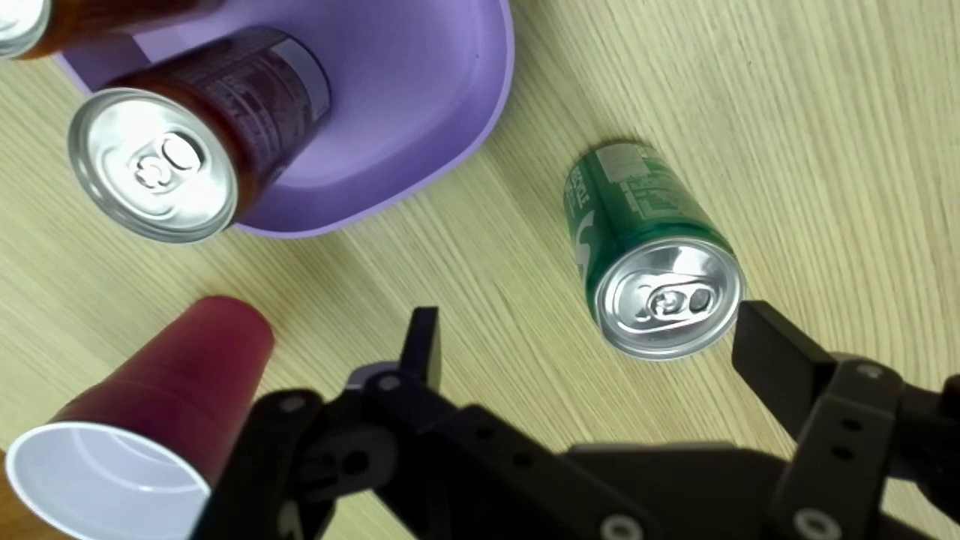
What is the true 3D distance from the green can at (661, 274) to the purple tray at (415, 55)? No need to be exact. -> It comes to 15 cm.
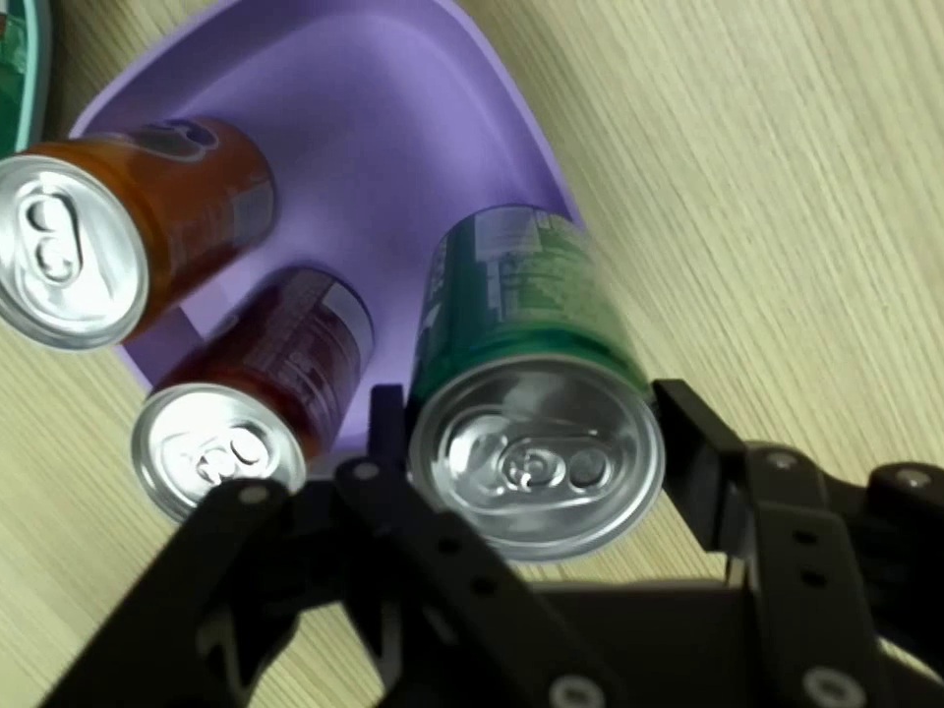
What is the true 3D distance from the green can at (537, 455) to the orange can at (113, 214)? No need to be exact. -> It comes to 12 cm.
